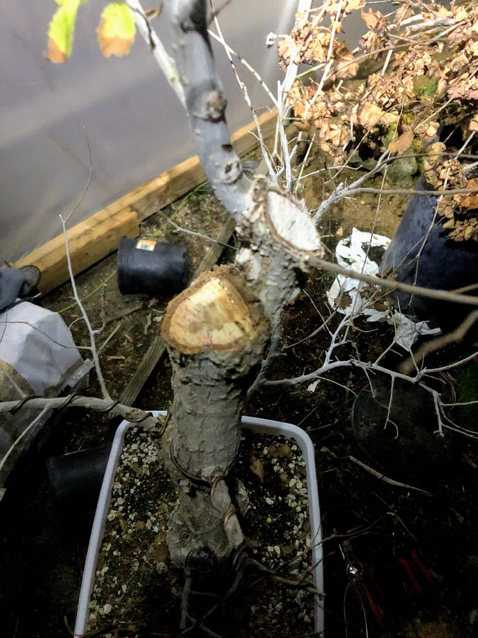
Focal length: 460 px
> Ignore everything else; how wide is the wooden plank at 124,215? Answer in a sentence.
That'd be about 10.1 centimeters.
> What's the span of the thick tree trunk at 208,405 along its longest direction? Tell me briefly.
About 31.8 centimeters.
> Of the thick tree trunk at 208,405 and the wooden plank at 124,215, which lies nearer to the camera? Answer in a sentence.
The thick tree trunk is in front.
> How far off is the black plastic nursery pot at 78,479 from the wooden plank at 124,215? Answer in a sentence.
They're about 65.0 centimeters apart.
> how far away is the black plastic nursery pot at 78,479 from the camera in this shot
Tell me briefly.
Roughly 80.1 centimeters.
